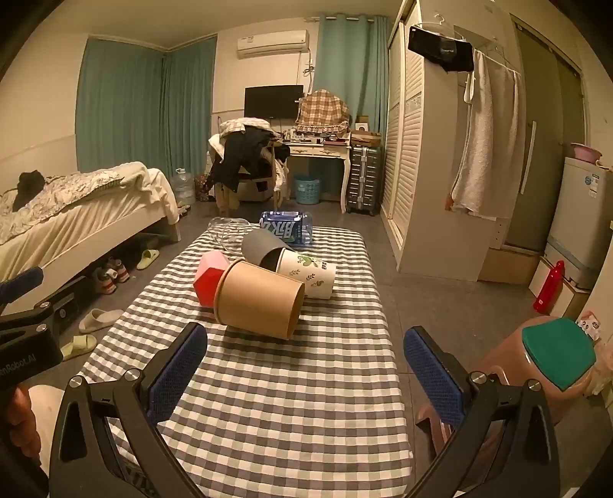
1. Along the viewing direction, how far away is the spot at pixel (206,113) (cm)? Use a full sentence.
The range from the camera to the spot at pixel (206,113) is 266 cm.
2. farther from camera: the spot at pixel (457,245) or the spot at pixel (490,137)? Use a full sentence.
Comparing how far the spot at pixel (457,245) and the spot at pixel (490,137) are from the camera, the farther is the spot at pixel (457,245).
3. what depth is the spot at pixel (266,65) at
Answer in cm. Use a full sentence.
The camera sees the spot at pixel (266,65) at a depth of 221 cm.
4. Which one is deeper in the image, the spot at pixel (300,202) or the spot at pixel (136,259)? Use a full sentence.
In this photo, of the spot at pixel (136,259) and the spot at pixel (300,202), the more distant one is the spot at pixel (300,202).
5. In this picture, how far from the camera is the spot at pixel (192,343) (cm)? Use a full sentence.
From where the picture was taken, the spot at pixel (192,343) is about 9 cm away.
